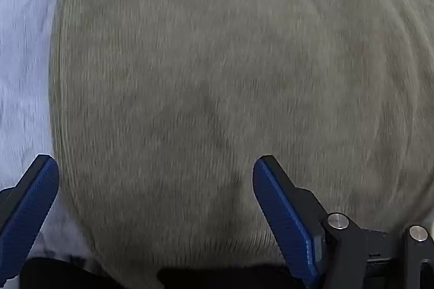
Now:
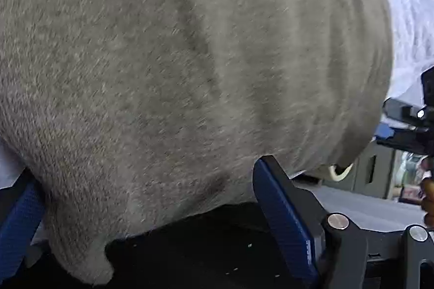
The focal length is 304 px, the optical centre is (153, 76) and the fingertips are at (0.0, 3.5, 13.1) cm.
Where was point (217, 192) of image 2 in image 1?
[235, 233]
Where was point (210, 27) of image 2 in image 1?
[233, 133]
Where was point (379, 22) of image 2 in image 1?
out of view
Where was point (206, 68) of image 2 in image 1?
[229, 164]
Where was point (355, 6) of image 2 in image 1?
[424, 84]
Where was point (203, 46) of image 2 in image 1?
[226, 148]
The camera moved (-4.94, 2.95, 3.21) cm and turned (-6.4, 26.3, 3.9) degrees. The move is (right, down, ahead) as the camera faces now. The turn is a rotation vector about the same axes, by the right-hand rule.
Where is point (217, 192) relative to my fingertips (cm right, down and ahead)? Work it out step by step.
In image 1: (235, 233)
Lens distortion: too large to triangulate
Depth by eye ≈ 12.4 cm
Right of the camera ≈ 2.8 cm
Down from the camera ≈ 5.1 cm
From the fingertips = (right, down, depth) - fingertips = (2.8, 5.1, 12.4) - (0.0, 3.5, 13.1) = (2.8, 1.6, -0.7) cm
Would the fingertips close on that exact spot? maybe
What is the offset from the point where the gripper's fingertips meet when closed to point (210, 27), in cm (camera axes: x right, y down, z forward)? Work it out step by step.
In image 1: (233, 133)
Lens distortion: small
With the camera's turn undone = (233, 133) rotated by (6.4, -26.3, -3.9) degrees = (93, 97)
Disparity in x = 93 - 210 = -117 px
Pixels from centre = 93 - 153 = -60 px
Depth = (focal length * move right - pixels from centre * move ahead) / disparity = (304 * (-4.94) - (-60) * 3.21) / (-117) = (-1501.76 - (-192.6)) / (-117) = -1309.16 / (-117) = 11.2 cm
Right of the camera = (x - centre x) * depth / focal length = (210 - 153) * 11.2 / 304 = 2.1 cm
Down from the camera = (y - centre y) * depth / focal length = (27 - 76) * 11.2 / 304 = -1.8 cm
From the fingertips = (right, down, depth) - fingertips = (2.1, -1.8, 11.2) - (0.0, 3.5, 13.1) = (2.1, -5.3, -1.9) cm
Would the fingertips close on that exact spot? no
